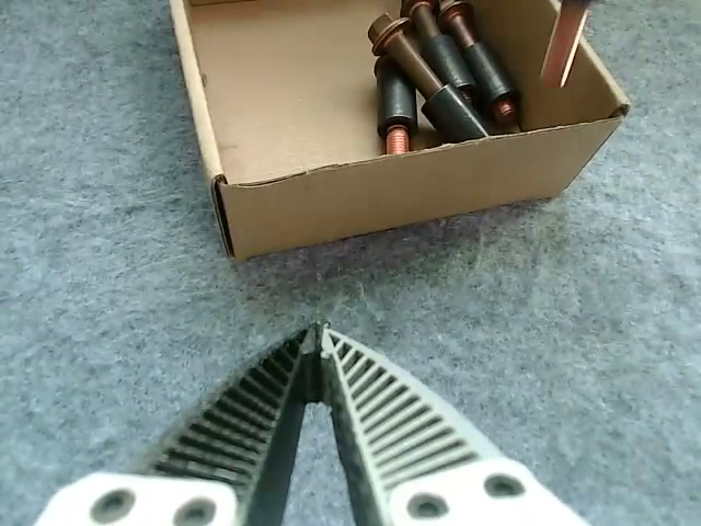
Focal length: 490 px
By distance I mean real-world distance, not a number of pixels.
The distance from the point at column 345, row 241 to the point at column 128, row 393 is 3.8 inches.
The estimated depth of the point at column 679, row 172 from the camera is 9.3 inches.
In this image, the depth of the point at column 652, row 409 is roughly 7.1 inches.
